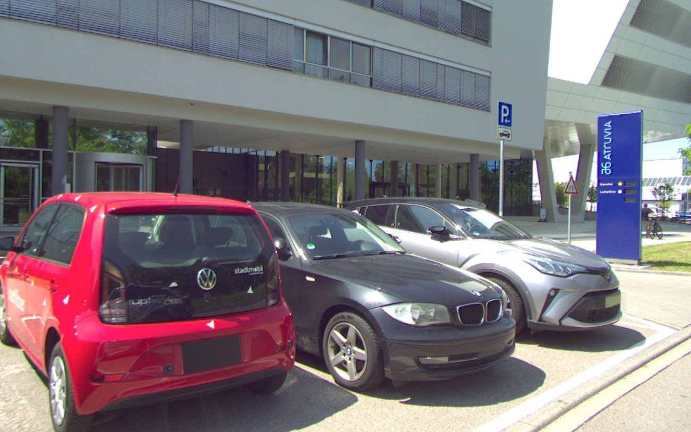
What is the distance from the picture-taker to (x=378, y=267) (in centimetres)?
444

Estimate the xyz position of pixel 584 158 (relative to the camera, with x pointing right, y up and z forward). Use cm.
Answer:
(2109, 498, 4998)

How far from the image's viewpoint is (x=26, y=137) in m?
16.0

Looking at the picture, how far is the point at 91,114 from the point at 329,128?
9368 mm

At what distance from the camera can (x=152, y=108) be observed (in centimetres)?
1684

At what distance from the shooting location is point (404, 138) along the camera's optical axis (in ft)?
81.8

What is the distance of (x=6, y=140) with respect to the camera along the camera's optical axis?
15690 millimetres

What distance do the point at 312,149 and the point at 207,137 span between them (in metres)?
6.59

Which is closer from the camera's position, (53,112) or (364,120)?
(53,112)

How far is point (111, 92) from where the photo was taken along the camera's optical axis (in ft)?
52.4

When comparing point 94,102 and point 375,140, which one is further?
point 375,140

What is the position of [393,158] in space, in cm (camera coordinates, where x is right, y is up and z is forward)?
(288, 345, 3315)

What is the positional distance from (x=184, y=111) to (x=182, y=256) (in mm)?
15404

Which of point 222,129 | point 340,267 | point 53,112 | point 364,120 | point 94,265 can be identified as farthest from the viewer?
point 364,120

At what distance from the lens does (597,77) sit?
38384 millimetres

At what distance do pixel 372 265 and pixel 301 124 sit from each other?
1701 cm

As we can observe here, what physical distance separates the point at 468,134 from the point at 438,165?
1090cm

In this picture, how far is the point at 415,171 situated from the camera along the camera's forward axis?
186ft

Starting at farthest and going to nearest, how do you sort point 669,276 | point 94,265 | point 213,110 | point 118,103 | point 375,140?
point 375,140 → point 213,110 → point 118,103 → point 669,276 → point 94,265

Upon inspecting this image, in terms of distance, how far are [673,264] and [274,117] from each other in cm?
1323

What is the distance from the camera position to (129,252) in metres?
3.12

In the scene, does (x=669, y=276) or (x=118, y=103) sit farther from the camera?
(x=118, y=103)

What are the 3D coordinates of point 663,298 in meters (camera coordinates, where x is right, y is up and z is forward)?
(5.21, -1.31, 9.47)
